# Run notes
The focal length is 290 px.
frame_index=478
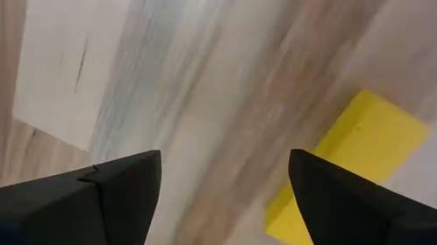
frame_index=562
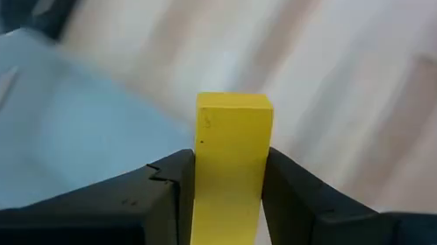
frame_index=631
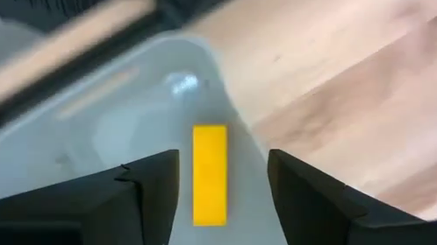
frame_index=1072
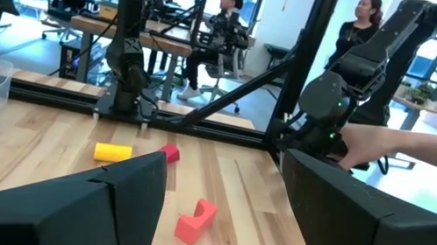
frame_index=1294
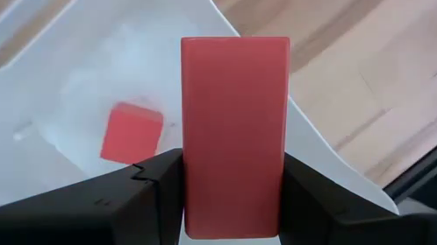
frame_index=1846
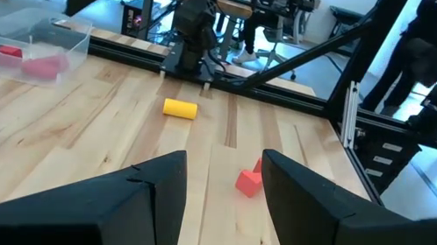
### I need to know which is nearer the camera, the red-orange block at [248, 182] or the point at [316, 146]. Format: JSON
{"result": "red-orange block at [248, 182]"}

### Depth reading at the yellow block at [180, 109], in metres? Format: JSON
{"result_m": 0.522}

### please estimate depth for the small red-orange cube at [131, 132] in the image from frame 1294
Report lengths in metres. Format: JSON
{"result_m": 0.160}

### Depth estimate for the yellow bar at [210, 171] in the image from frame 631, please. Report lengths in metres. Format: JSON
{"result_m": 0.209}

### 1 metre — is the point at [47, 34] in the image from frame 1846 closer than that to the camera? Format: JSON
{"result": true}

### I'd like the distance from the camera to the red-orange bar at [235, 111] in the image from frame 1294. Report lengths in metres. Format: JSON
{"result_m": 0.083}

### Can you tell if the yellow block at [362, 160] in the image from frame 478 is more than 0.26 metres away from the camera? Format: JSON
{"result": false}

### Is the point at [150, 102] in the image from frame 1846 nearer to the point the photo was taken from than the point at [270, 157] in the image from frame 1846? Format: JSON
{"result": false}

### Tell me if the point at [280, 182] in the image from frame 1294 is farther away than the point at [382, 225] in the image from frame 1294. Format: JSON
{"result": true}

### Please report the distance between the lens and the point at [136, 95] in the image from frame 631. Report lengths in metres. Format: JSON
{"result_m": 0.222}

